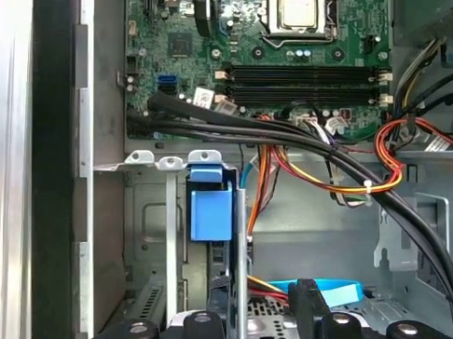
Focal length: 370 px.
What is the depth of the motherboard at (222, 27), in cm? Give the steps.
True size ≈ 24.5 cm
Endpoints: (127, 27), (388, 27)
Size in the image = 388 - 127 = 261 px
Depth = focal length · true size / size in the image = 370 · 24.5 / 261 = 34.7 cm
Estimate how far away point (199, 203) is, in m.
0.20
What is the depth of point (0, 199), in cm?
34.2
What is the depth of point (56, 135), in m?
0.18
